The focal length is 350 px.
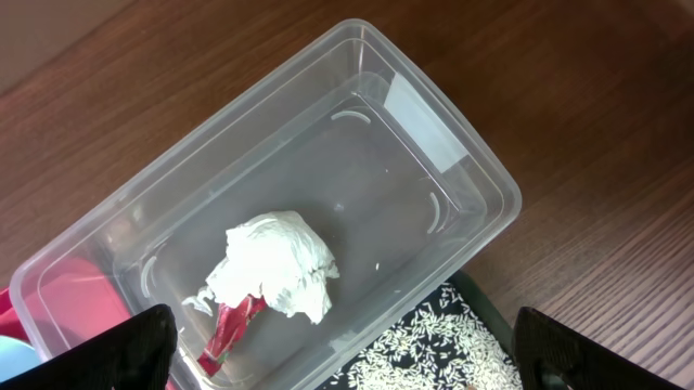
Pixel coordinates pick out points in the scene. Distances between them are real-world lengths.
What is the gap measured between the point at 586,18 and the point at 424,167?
23.9 cm

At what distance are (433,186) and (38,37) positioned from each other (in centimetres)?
44.4

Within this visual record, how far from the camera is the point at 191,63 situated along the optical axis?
1.210 ft

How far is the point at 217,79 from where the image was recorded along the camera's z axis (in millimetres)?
365

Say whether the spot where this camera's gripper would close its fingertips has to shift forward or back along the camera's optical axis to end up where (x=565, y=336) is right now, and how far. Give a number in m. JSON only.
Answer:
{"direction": "back", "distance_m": 0.020}

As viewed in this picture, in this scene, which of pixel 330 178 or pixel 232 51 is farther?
pixel 232 51

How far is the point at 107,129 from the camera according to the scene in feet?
1.184

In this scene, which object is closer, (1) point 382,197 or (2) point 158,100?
(1) point 382,197

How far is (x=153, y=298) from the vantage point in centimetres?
32.8

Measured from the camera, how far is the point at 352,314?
318 millimetres

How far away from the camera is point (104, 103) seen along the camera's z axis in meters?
0.365

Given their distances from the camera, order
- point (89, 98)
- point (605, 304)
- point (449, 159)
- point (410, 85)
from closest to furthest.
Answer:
point (410, 85) → point (449, 159) → point (605, 304) → point (89, 98)

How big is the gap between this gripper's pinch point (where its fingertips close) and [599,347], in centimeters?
5.7

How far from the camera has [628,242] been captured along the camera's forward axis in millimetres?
327

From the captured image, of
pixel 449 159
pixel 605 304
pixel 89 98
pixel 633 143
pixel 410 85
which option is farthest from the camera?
pixel 89 98

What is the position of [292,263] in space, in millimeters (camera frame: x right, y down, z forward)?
(-43, 58, 291)

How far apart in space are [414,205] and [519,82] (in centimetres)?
16.8

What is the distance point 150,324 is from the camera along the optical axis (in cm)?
8.3

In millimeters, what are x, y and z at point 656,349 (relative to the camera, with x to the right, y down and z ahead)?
(279, 139, 311)

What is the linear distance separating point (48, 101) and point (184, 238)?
21.6cm

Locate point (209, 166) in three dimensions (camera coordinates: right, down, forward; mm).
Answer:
(-114, -23, 300)

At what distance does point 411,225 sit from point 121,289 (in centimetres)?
27.6

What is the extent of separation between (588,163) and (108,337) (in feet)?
1.303

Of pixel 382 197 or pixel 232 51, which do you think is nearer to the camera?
pixel 382 197

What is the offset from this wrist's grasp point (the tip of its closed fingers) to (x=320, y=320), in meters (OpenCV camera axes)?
(-0.020, 0.076, 0.214)

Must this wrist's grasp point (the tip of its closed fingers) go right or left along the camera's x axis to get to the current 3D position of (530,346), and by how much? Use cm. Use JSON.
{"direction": "right", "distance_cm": 4.7}

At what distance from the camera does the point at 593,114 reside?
1.141 ft
